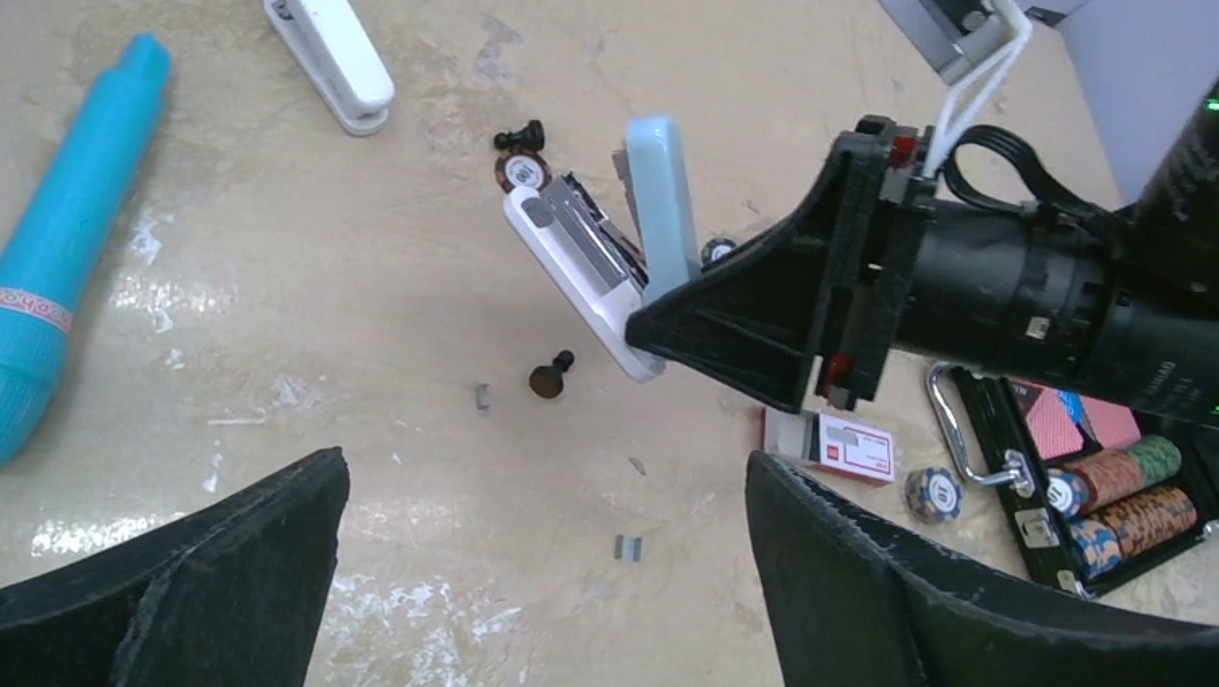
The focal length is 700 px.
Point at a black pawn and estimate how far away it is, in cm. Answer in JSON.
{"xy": [547, 376], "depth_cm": 40.8}
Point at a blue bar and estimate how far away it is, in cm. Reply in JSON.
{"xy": [664, 196], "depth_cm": 27.4}
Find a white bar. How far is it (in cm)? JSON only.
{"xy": [581, 276], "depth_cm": 30.2}
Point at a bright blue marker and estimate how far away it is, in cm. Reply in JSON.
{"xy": [39, 313], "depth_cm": 29.9}
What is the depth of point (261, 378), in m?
0.36
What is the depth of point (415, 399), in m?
0.39
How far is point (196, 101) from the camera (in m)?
0.39
